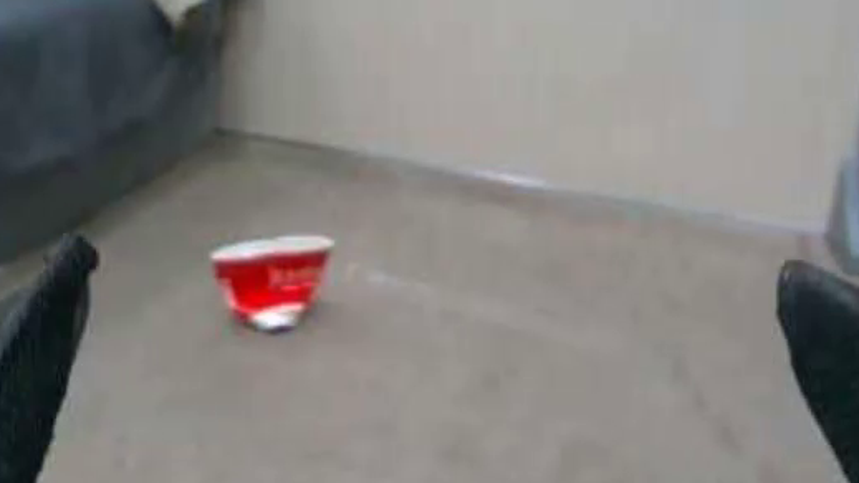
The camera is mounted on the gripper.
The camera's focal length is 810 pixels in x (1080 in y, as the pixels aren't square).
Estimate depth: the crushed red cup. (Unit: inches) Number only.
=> 41.7
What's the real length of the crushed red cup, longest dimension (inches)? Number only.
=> 5.1
